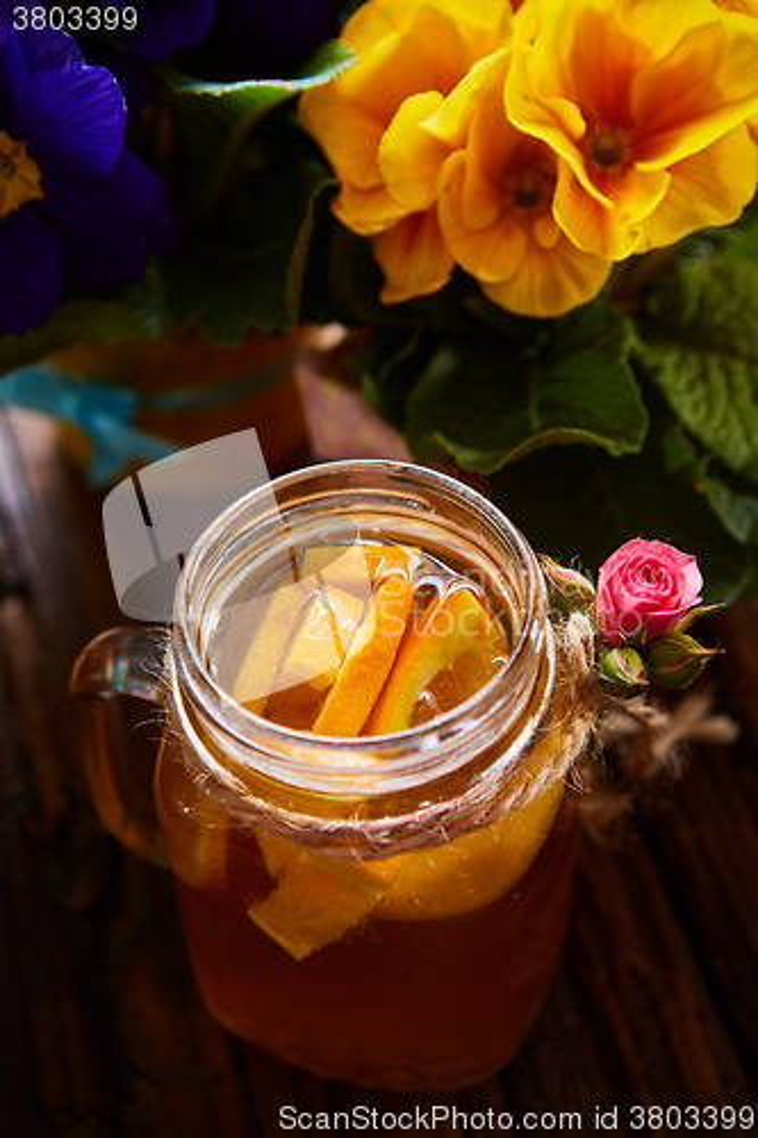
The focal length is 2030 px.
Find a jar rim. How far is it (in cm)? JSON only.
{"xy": [312, 747], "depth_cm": 35.5}
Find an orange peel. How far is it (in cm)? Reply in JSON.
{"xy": [367, 661], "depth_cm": 37.4}
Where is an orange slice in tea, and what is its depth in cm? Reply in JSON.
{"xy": [470, 866], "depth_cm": 38.6}
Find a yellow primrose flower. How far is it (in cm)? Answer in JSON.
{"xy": [511, 215], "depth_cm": 42.7}
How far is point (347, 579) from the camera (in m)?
0.40
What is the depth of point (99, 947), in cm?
47.6
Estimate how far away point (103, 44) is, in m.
0.42
